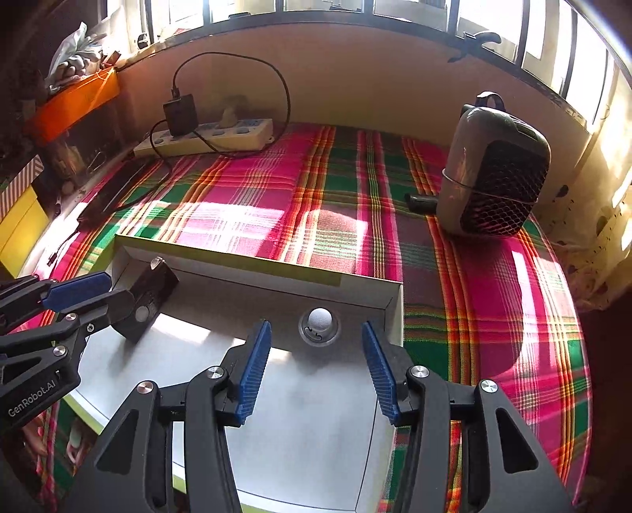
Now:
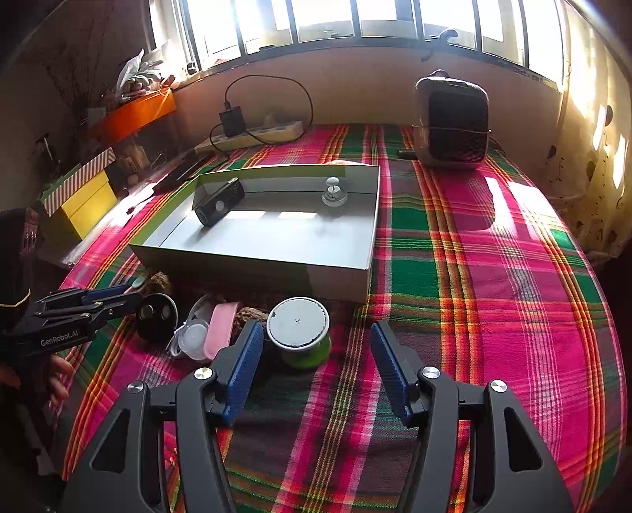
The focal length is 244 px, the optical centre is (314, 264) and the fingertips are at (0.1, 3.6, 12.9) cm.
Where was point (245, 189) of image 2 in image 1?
[179, 271]
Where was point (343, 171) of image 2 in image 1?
[336, 279]
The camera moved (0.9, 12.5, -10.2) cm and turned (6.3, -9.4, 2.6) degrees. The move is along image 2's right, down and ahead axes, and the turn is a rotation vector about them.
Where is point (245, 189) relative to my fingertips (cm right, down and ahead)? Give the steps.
Match in image 1: (179, 271)
Lens distortion: large, but it has little effect on this depth
Corrected for the turn = (179, 271) rotated by (-6.3, 9.4, -2.6) degrees = (227, 302)
Disparity in y = 302 - 189 = 113 px
Pixels from centre = 302 - 264 = 38 px
Depth = (focal length × move down - pixels from centre × move ahead) / disparity = (244 × 12.5 - 38 × (-10.2)) / 113 = (3050 - (-387.6)) / 113 = 3437.6 / 113 = 30.4 cm
Right of the camera ≈ -9.1 cm
Down from the camera ≈ -10.1 cm
Offset = (right, down, depth) - fingertips = (-9.1, -10.1, 30.4) - (0.1, 3.6, 12.9) = (-9.2, -13.7, 17.5) cm
If I closed now, would that point be between the fingertips? no
